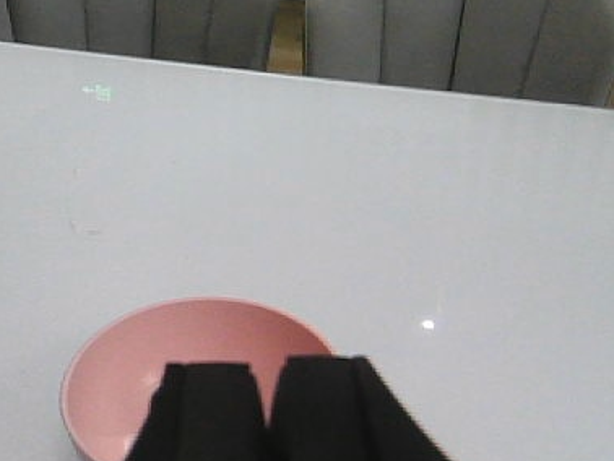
### closest to cam between the spot at (135, 114) and the spot at (400, 328)? Reply in plain English.
The spot at (400, 328) sits closer.

### closest to cam between the spot at (533, 260) and the spot at (210, 383)? Reply in plain English.
The spot at (210, 383) sits closer.

### closest to cam between the spot at (462, 372) and the spot at (233, 176)? Reply in plain English.
The spot at (462, 372) sits closer.

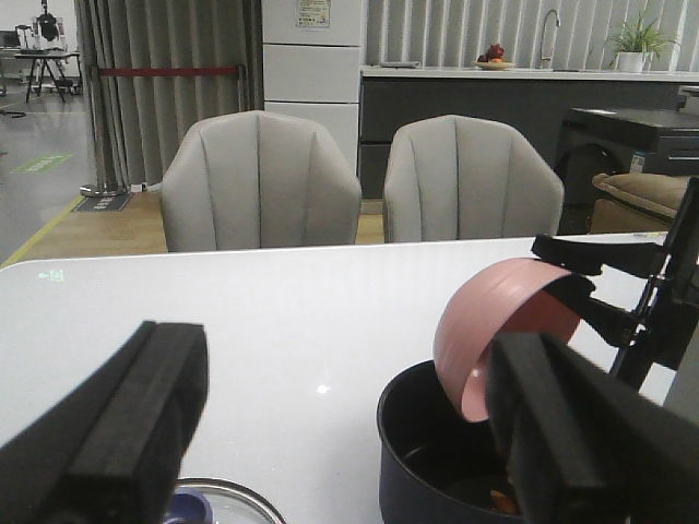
### closest to cam between the spot at (68, 428) and the spot at (354, 359)? Reply in plain English.
The spot at (68, 428) sits closer.

### closest to cam between the spot at (160, 378) and the spot at (297, 195)? Reply in plain English.
The spot at (160, 378) sits closer.

### closest to cam between the spot at (508, 189) and the spot at (576, 372)? Reply in plain English.
The spot at (576, 372) sits closer.

